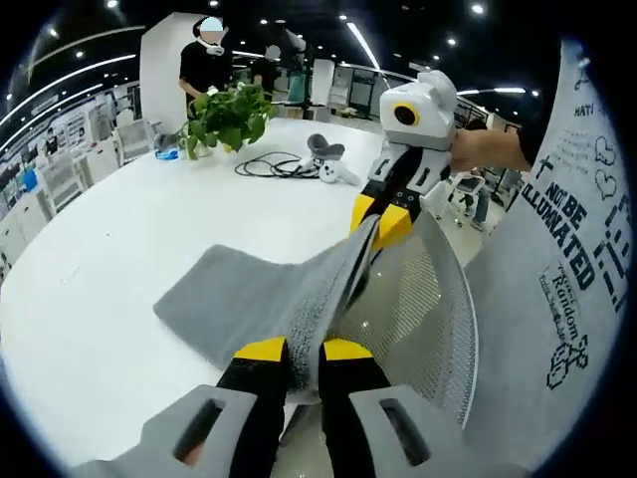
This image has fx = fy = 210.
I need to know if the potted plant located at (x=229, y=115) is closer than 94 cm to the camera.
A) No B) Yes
B)
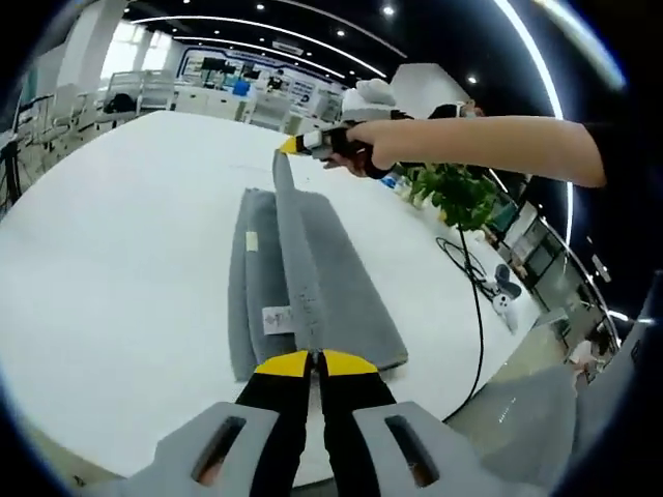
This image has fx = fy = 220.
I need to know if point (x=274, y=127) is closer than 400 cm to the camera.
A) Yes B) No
A)
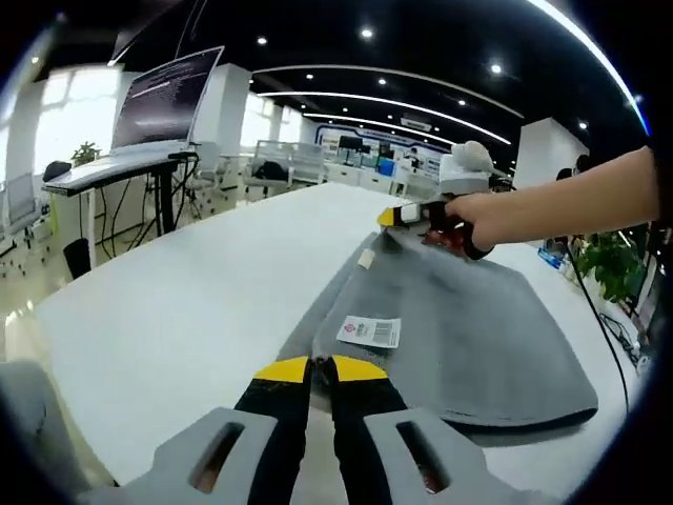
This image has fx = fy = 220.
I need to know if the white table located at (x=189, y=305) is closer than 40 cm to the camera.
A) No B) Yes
B)
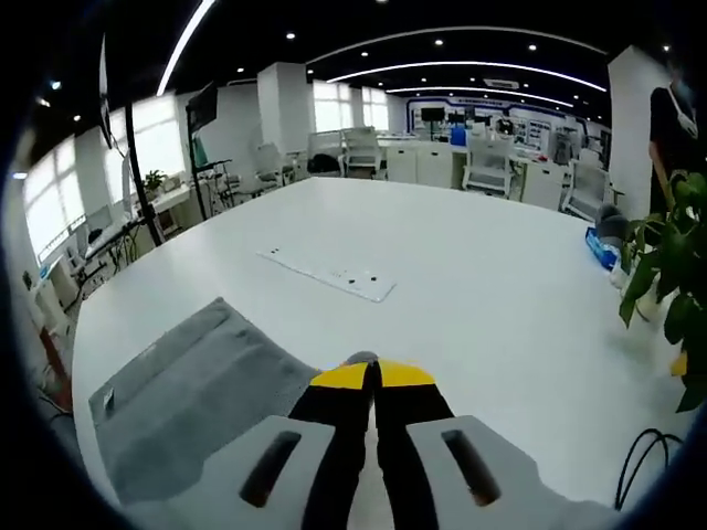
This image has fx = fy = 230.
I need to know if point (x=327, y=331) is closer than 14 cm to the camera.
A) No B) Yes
A)
